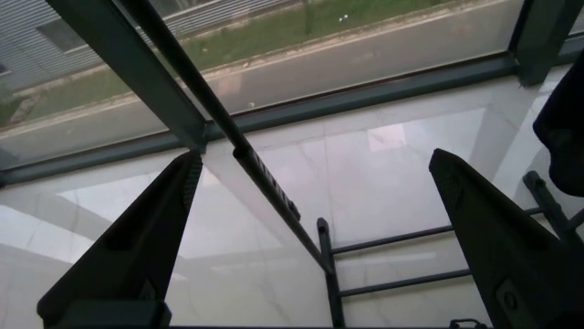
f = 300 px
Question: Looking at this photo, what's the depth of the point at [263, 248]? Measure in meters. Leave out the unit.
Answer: 1.30

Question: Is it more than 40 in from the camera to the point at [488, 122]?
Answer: Yes

